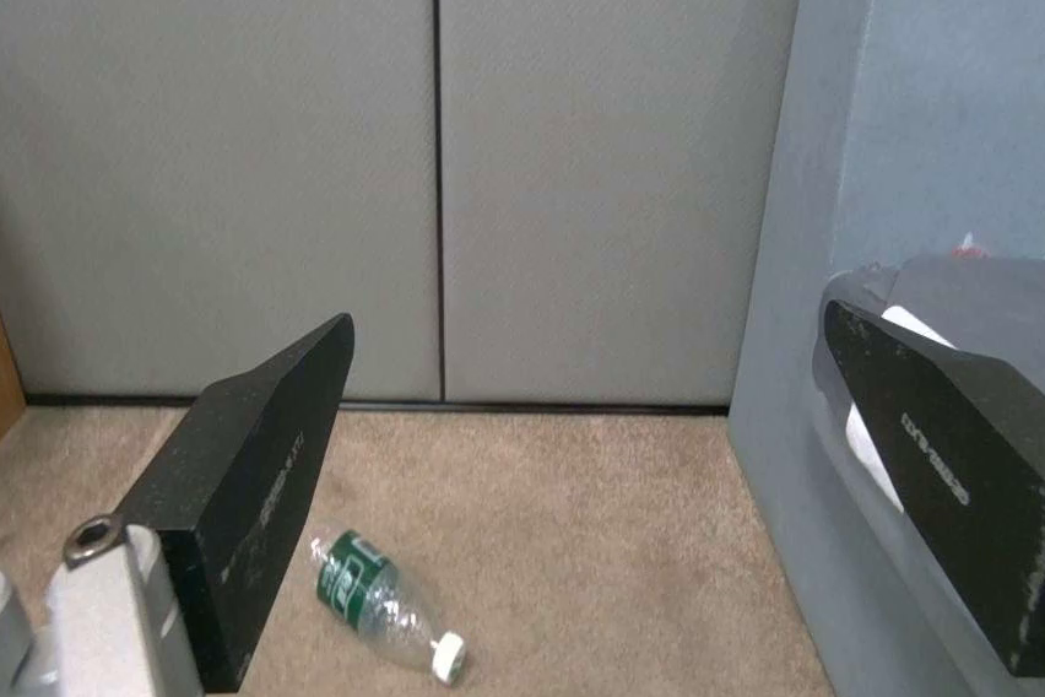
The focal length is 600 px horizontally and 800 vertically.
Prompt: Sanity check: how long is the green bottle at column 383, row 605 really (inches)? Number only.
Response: 8.1

